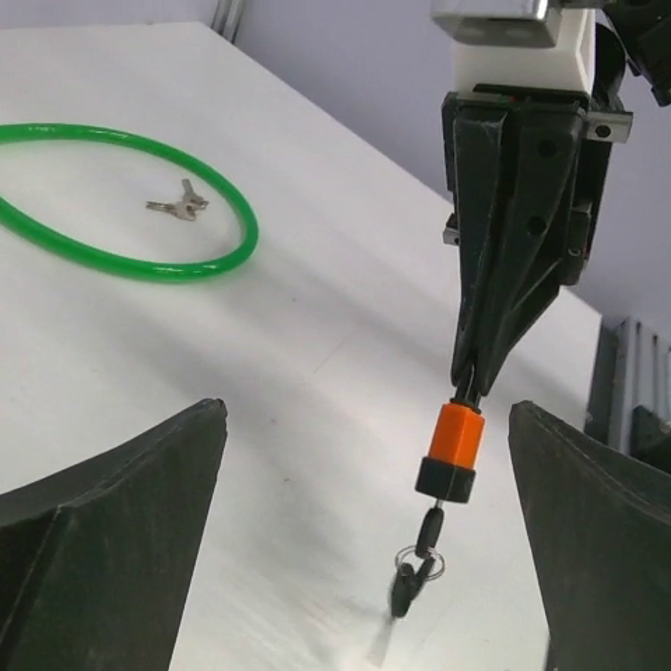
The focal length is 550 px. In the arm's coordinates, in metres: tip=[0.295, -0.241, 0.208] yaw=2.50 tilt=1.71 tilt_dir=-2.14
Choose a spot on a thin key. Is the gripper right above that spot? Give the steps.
Thin key: pixel (189, 196)
Where the gripper would land: (185, 647)
Offset right in the image ≈ -0.097 m
Offset up in the image ≈ 0.355 m
Image right, in the arm's axes = (cos(yaw), sin(yaw)) = (cos(2.50), sin(2.50)) = (-0.801, 0.598)
Image up, in the arm's axes = (-sin(yaw), cos(yaw)) = (-0.598, -0.801)
Move = offset right × image right + offset up × image up = -0.097 × (-0.801, 0.598) + 0.355 × (-0.598, -0.801) = (-0.135, -0.342) m
Goal = tip + move = (0.295, -0.241) + (-0.135, -0.342) = (0.160, -0.583) m
Length of the move = √((-0.135)² + (-0.342)²) = 0.368 m
Lined up (within 0.02 m)? 0.368 ≥ 0.02, so no
